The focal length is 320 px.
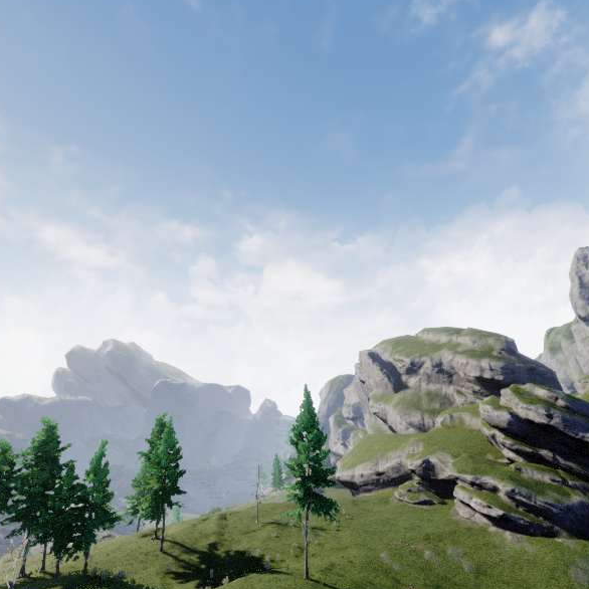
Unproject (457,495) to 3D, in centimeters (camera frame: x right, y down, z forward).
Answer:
(2053, 2537, 4012)

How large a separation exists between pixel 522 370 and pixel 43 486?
7679 cm

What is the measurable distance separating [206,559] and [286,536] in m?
9.26

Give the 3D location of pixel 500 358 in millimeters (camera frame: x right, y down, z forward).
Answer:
(42607, 13564, 66313)

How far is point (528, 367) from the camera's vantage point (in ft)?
210

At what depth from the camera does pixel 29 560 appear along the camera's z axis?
119ft

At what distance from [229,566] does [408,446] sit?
34.6 meters

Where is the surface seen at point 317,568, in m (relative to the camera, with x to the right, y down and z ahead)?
(2.07, 24.84, 28.84)

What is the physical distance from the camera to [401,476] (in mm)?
52361

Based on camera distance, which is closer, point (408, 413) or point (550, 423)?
point (550, 423)

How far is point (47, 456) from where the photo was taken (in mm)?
32735

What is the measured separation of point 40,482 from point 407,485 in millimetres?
46004

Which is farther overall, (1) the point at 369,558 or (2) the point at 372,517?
(2) the point at 372,517

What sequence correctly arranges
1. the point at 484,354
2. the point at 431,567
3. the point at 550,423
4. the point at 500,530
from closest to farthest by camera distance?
the point at 431,567 < the point at 500,530 < the point at 550,423 < the point at 484,354

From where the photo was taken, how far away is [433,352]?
7666cm

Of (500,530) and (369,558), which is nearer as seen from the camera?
(369,558)

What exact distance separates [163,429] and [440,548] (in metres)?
34.2

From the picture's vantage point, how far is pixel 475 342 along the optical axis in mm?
73205

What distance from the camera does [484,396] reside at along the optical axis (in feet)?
217

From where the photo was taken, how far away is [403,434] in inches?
2559

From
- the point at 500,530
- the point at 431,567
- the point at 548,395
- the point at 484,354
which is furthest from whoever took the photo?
the point at 484,354

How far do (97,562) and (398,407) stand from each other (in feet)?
192

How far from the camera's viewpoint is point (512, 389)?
150 feet
